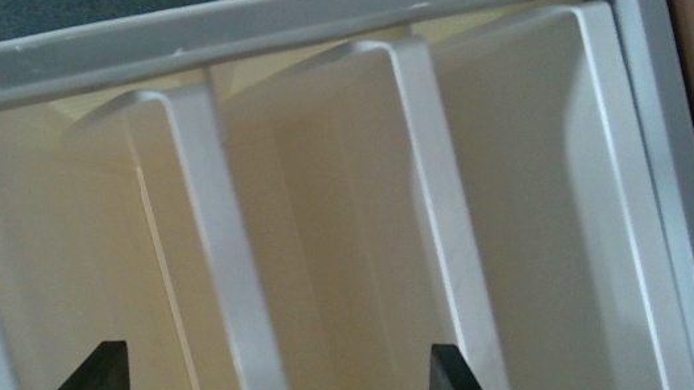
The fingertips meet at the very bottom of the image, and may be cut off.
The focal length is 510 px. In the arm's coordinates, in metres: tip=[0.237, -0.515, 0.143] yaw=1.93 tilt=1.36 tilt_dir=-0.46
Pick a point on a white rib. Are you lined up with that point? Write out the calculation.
White rib: at (235, 293)
Spot straight below the gripper: (438, 321)
Offset right in the image ≈ -0.013 m
Offset up in the image ≈ 0.031 m
Image right, in the arm's axes = (cos(yaw), sin(yaw)) = (cos(1.93), sin(1.93)) = (-0.352, 0.936)
Image up, in the arm's axes = (-sin(yaw), cos(yaw)) = (-0.936, -0.352)
Move = offset right × image right + offset up × image up = -0.013 × (-0.352, 0.936) + 0.031 × (-0.936, -0.352) = (-0.024, -0.023) m
Goal = tip + move = (0.237, -0.515) + (-0.024, -0.023) = (0.213, -0.538) m
Length of the move = √((-0.024)² + (-0.023)²) = 0.033 m
Lined up (within 0.02 m)? 0.033 ≥ 0.02, so no
